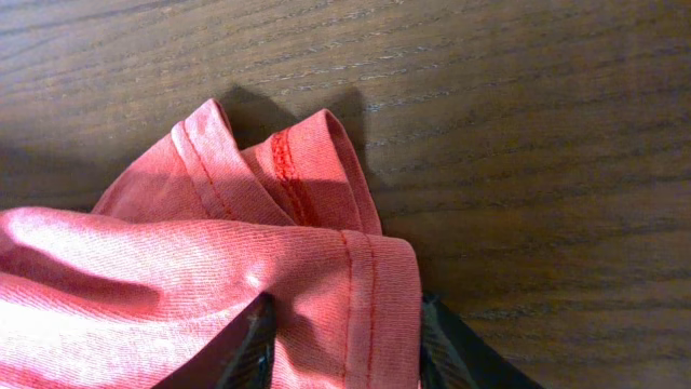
the spot at pixel 37,224 or the spot at pixel 556,17 farther away ... The spot at pixel 37,224.
the spot at pixel 178,147 or the spot at pixel 649,122 farther away ... The spot at pixel 178,147.
the spot at pixel 673,75 or the spot at pixel 140,268 farther away ... The spot at pixel 140,268.
depth to the spot at pixel 230,185 ... 108 mm.
est. distance the spot at pixel 37,224 to the spot at pixel 140,268 ... 44 mm.
